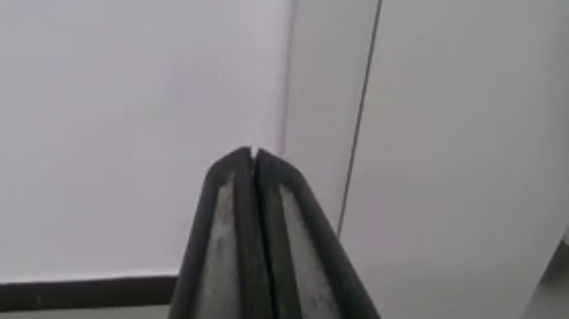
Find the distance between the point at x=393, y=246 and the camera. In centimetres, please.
The camera is separated from the point at x=393, y=246 by 75.1 cm.

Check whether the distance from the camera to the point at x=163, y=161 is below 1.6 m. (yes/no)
yes

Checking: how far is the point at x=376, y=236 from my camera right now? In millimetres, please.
The point at x=376, y=236 has a depth from the camera of 733 mm.

